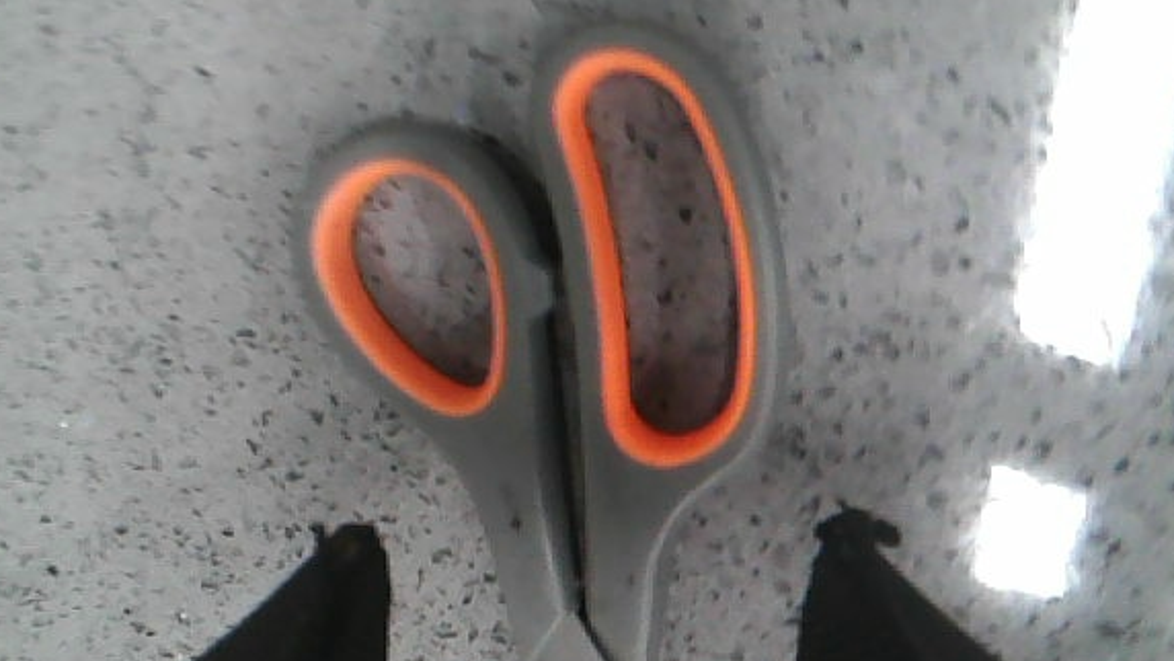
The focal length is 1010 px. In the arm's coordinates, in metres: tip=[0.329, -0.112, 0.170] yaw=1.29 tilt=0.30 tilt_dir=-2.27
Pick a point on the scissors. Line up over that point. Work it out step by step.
Scissors: at (581, 499)
Going straight down, the gripper lands at: (671, 463)
Error right in the image ≈ -0.016 m
Error up in the image ≈ -0.011 m
Image right, in the arm's axes = (cos(yaw), sin(yaw)) = (cos(1.29), sin(1.29)) = (0.277, 0.961)
Image up, in the arm's axes = (-sin(yaw), cos(yaw)) = (-0.961, 0.277)
Move = error right * image right + error up * image up = -0.016 * (0.277, 0.961) + (-0.011) * (-0.961, 0.277) = (0.006, -0.018) m
New position = tip + move = (0.329, -0.112) + (0.006, -0.018) = (0.335, -0.130) m
Length of the move = sqrt(0.006^2 + (-0.018)^2) = 0.019 m
Lined up already (within 0.02 m)? 0.019 < 0.02, so yes
